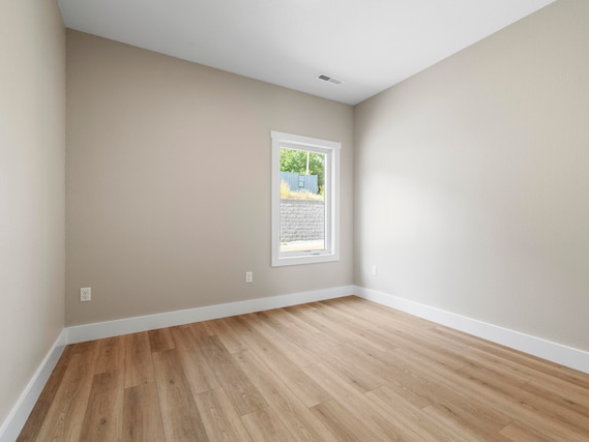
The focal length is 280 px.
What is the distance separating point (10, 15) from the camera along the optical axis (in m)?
1.40

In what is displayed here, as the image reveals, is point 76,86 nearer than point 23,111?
No

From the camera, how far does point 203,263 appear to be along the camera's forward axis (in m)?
2.98

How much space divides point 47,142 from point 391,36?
9.24 ft

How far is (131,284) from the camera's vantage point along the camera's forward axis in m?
2.67

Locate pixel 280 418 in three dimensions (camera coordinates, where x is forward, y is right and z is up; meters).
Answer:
(1.49, -0.07, -1.05)

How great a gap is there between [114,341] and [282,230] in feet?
6.56

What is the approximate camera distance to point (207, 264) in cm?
300

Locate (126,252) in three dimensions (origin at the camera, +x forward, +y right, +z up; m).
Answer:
(2.65, -1.54, -0.29)

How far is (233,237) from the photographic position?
3.14m

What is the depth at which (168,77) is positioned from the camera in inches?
111

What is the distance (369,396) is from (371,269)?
2.14 metres

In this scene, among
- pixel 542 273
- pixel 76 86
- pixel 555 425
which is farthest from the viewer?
pixel 76 86

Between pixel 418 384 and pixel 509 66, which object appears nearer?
pixel 418 384

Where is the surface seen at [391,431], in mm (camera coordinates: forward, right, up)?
(1384, 488, -1050)

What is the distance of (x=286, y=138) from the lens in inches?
136

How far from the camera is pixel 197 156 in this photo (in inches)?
116

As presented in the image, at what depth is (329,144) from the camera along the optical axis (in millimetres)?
3782

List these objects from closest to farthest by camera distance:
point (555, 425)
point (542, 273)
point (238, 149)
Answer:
point (555, 425), point (542, 273), point (238, 149)

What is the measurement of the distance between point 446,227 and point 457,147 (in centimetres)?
78

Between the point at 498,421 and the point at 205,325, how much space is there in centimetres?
240

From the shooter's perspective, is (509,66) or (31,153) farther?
(509,66)

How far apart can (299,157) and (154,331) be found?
8.33ft
